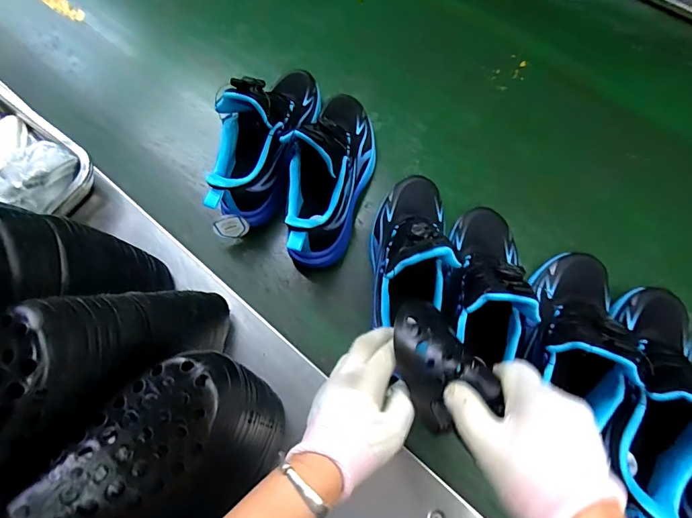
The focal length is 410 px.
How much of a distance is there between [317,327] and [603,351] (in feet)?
1.082

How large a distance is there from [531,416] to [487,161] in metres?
0.417

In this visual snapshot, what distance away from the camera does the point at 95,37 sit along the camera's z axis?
72.5 cm

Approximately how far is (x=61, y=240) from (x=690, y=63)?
35.19 inches

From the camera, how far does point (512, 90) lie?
2.099 ft

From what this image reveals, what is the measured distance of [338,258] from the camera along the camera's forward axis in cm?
55.4

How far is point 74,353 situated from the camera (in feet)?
0.960

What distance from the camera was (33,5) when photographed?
90.3 cm

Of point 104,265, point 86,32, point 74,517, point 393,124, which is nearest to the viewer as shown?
point 74,517

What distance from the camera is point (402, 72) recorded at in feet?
2.190

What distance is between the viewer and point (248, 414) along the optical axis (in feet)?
1.128

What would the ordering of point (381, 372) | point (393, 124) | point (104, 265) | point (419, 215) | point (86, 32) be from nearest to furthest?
point (381, 372)
point (104, 265)
point (419, 215)
point (393, 124)
point (86, 32)

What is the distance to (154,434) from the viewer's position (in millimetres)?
286

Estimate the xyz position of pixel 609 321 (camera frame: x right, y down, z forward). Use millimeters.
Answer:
(236, 56, 368)

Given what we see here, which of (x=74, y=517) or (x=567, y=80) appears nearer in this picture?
(x=74, y=517)

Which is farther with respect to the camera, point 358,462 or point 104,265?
point 104,265

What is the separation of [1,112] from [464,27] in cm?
73.0

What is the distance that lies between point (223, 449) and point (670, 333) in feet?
1.543

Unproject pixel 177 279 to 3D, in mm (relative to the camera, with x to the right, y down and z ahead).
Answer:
(-225, 27, 547)

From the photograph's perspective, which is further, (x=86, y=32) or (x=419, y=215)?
(x=86, y=32)

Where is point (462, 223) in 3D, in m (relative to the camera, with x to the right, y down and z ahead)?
(0.148, -0.046, 0.519)

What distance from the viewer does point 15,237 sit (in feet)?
1.117

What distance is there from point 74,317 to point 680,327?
1.960 feet
